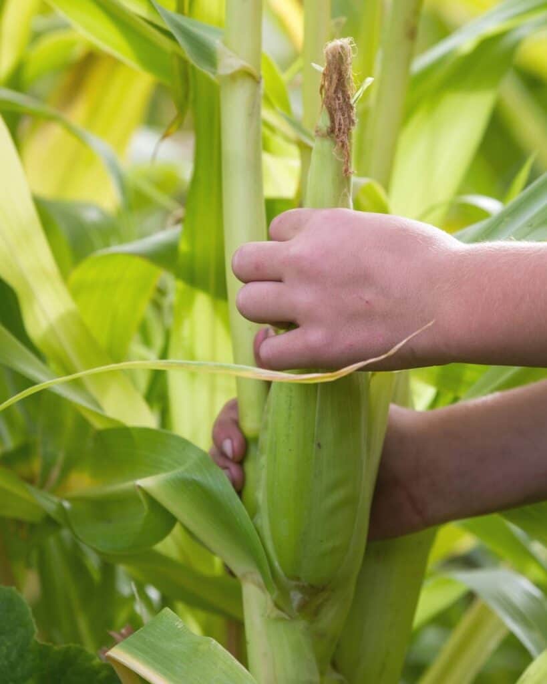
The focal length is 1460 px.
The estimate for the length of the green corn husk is 12 in.
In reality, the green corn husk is 2 in wide.
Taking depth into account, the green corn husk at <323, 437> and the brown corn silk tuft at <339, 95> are 6 in apart.
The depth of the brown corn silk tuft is 25 in.
